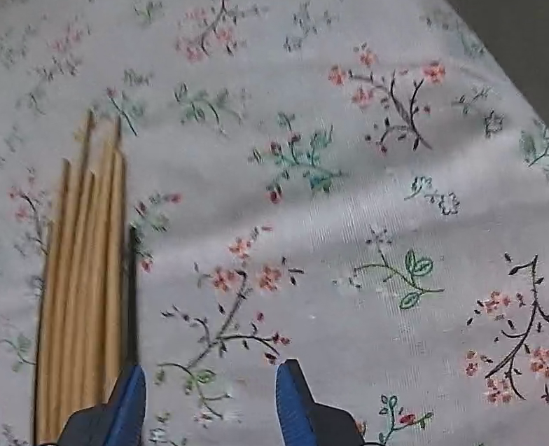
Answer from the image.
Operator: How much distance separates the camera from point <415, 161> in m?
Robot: I'd estimate 0.173 meters.
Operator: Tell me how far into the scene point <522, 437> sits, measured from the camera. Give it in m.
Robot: That's 0.125 meters.
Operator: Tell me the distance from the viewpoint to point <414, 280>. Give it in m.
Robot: I'd estimate 0.157 meters.
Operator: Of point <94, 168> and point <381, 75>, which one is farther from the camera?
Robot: Point <94, 168> is further.
